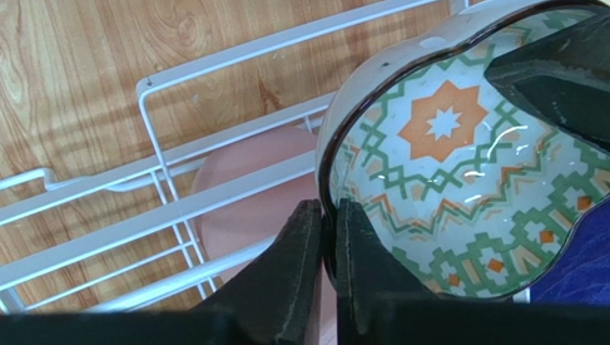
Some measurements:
depth to point [484, 59]	15 centimeters
Distance (point [530, 97], point [532, 79])	1 centimeter
range point [88, 109] to point [0, 6]	6 centimeters
point [41, 44] z distance from camera	27 centimeters
point [530, 97] distance to camera	13 centimeters
